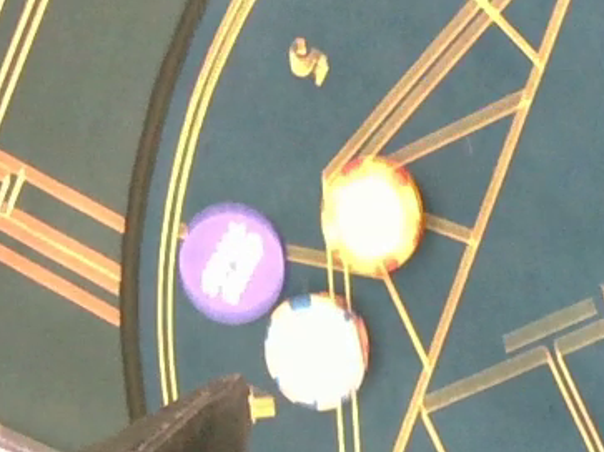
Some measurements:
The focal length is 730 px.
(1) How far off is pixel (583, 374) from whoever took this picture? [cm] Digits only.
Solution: 28
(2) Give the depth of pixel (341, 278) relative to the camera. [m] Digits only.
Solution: 0.31
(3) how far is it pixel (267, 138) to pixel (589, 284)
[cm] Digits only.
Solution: 15
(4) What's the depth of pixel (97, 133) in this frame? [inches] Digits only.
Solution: 14
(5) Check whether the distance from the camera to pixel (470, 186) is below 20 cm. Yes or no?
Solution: no
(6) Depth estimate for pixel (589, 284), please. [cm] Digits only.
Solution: 28
